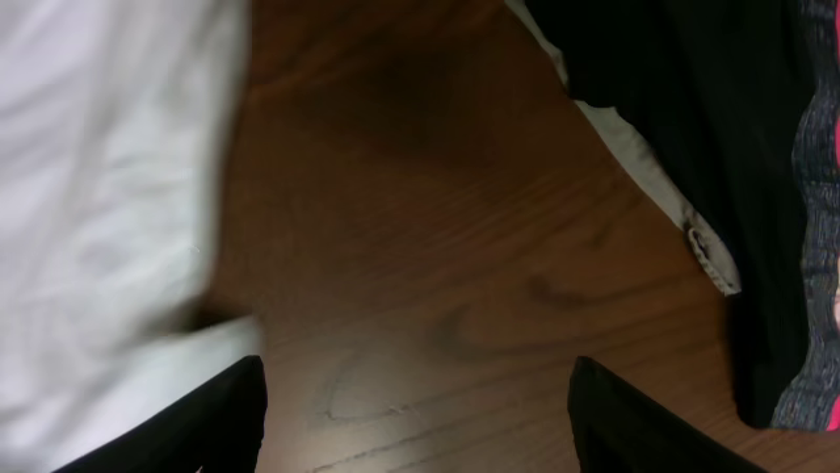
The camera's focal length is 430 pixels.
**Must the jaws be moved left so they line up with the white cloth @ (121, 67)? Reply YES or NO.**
YES

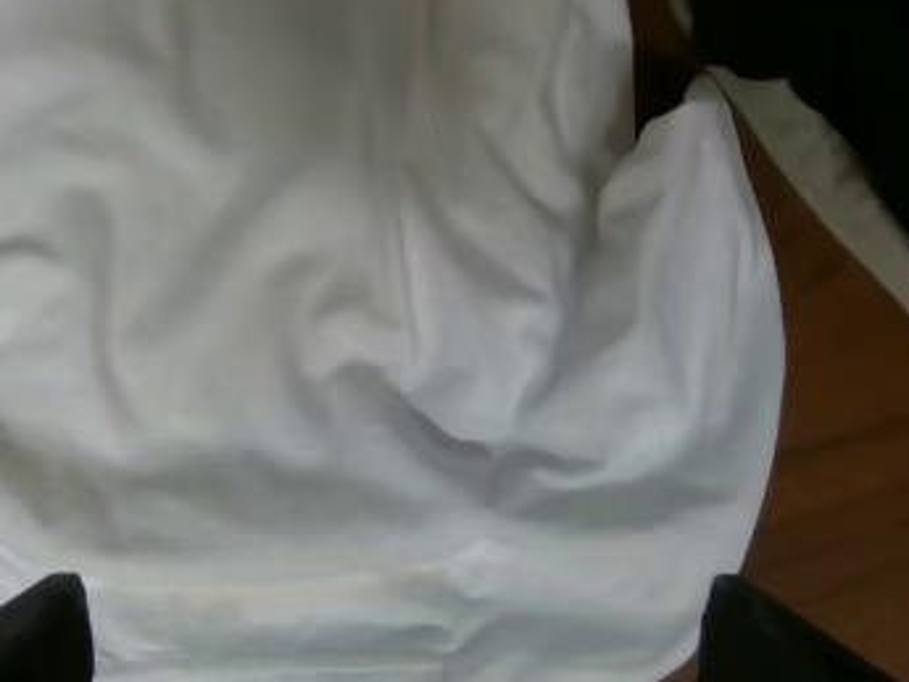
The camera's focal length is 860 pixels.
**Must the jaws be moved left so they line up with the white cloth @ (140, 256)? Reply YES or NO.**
YES

